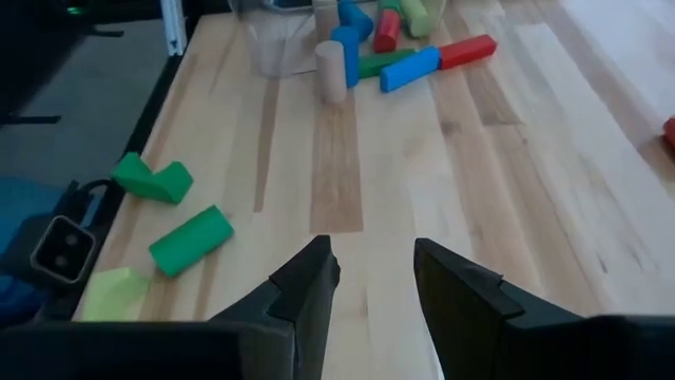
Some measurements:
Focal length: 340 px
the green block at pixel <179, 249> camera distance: 26.6 cm
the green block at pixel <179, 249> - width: 2.9 cm
